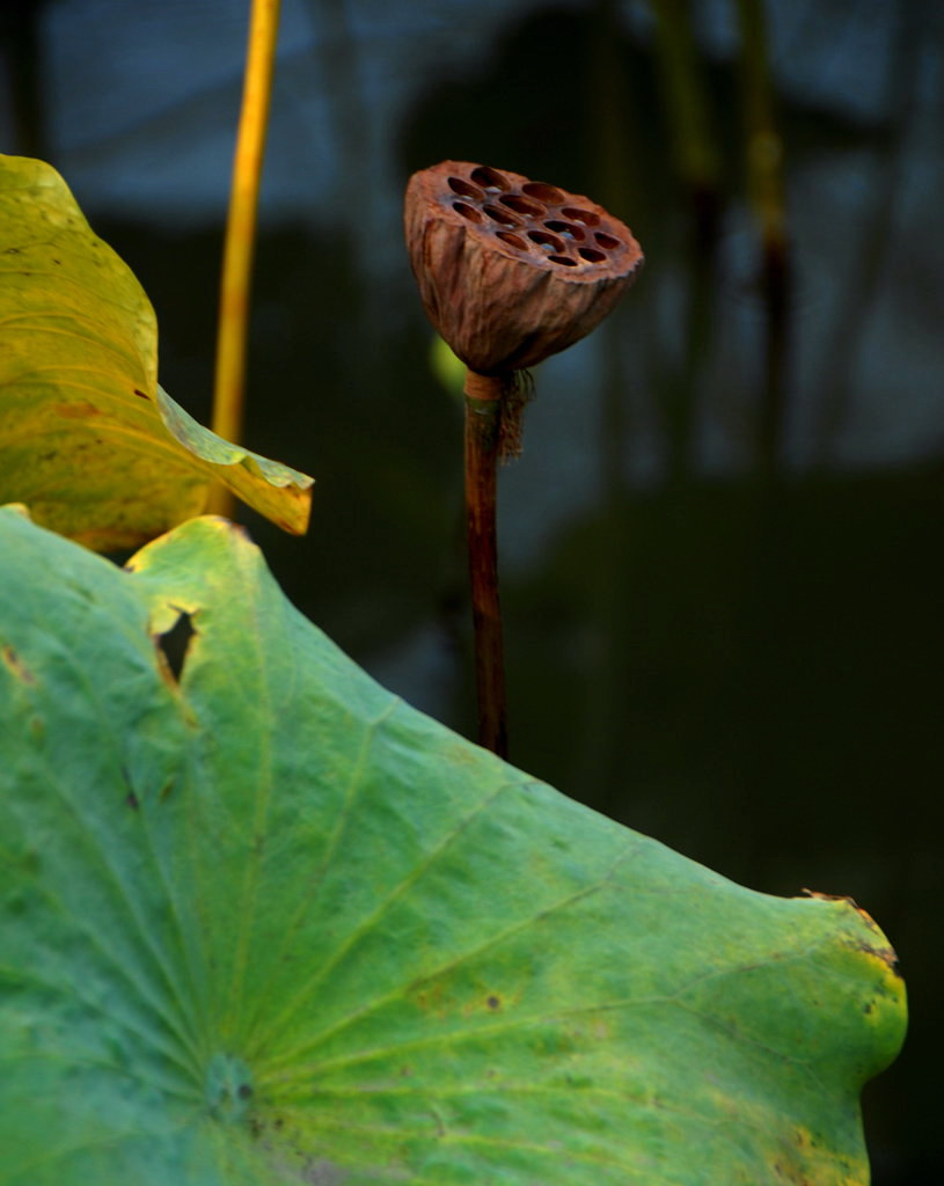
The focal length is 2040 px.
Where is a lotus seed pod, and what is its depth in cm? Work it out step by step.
Position in the image: (511, 262)
Opposite edges: (404, 217), (613, 305)
Apparent size = sqrt((613 - 404)^2 + (305 - 217)^2) = 227 px
True size ≈ 8.0 cm
Distance = focal length * true size / apparent size = 2040 * 8.0 / 227 = 71.9 cm
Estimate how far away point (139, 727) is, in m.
0.668
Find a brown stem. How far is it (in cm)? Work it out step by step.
Position in the image: (487, 551)
Opposite edges: (476, 374), (494, 751)
Apparent size = sqrt((494 - 476)^2 + (751 - 374)^2) = 377 px
True size ≈ 14.5 cm
Distance = focal length * true size / apparent size = 2040 * 14.5 / 377 = 78.5 cm
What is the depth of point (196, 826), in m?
0.675
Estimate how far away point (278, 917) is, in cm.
68.2
